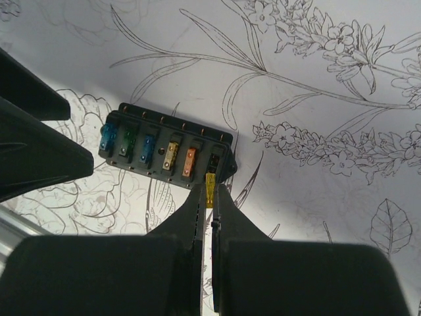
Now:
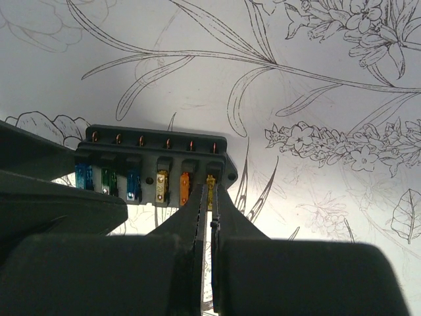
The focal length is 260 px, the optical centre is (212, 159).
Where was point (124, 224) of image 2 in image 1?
[119, 199]
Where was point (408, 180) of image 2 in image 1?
[384, 190]
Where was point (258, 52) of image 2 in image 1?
[252, 61]
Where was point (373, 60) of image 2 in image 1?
[347, 76]
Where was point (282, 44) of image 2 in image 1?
[272, 56]
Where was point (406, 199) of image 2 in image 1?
[383, 209]
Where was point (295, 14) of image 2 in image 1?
[283, 35]
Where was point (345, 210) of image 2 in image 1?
[323, 213]
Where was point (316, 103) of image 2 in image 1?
[298, 107]
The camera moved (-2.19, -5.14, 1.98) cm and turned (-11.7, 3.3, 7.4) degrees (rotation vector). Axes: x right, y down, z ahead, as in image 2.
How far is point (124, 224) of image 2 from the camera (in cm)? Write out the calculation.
In image 1: (119, 199)
Lens distortion: small
Without the rotation = (119, 199) rotated by (11.7, -3.3, -7.4) degrees = (106, 159)
Disparity in y = 159 − 224 = -65 px
Pixels from centre = 159 − 159 = 0 px
Depth = (focal length × move down − pixels from centre × move ahead) / disparity = (260 × (-5.14) − 0 × 1.98) / (-65) = (-1336.4 − 0) / (-65) = -1336.4 / (-65) = 20.6 cm
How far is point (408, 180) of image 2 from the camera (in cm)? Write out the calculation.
In image 1: (384, 190)
Lens distortion: small
Without the rotation = (384, 190) rotated by (11.7, -3.3, -7.4) degrees = (363, 116)
Disparity in y = 116 − 180 = -64 px
Pixels from centre = 116 − 159 = -43 px
Depth = (focal length × move down − pixels from centre × move ahead) / disparity = (260 × (-5.14) − (-43) × 1.98) / (-64) = (-1336.4 − (-85.14)) / (-64) = -1251.26 / (-64) = 19.6 cm
